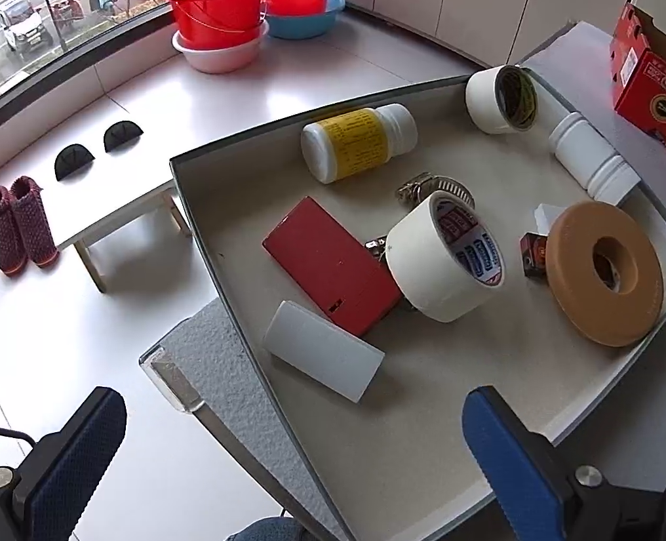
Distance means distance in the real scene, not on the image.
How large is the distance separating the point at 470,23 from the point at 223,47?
32.81 inches

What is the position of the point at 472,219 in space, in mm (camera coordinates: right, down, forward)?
(68, -25, 186)

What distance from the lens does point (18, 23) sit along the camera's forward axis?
859 millimetres

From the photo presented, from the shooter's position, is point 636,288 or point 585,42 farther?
point 585,42

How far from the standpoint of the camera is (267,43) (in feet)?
4.285

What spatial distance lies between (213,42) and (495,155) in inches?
45.32

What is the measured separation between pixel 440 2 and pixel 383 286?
1403mm

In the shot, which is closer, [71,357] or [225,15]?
[71,357]

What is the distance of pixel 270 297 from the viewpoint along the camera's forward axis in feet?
0.629

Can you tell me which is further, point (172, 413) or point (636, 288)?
point (172, 413)

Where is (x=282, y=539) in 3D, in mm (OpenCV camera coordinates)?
(-36, 220, 275)

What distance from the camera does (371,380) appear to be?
0.575 feet

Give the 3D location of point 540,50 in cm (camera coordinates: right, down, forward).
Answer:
(25.4, -26.0, 38.3)

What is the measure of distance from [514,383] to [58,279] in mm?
932

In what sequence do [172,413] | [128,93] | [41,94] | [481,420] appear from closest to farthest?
[481,420] → [172,413] → [41,94] → [128,93]

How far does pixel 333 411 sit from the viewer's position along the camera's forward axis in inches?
6.59

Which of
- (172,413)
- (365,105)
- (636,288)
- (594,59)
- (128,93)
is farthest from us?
(128,93)

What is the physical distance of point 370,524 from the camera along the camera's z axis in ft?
0.473

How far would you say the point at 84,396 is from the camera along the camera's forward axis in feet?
2.135

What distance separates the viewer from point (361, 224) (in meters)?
0.217

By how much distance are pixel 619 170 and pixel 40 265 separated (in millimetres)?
1050

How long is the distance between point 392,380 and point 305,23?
1.437 meters

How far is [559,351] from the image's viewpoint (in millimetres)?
188
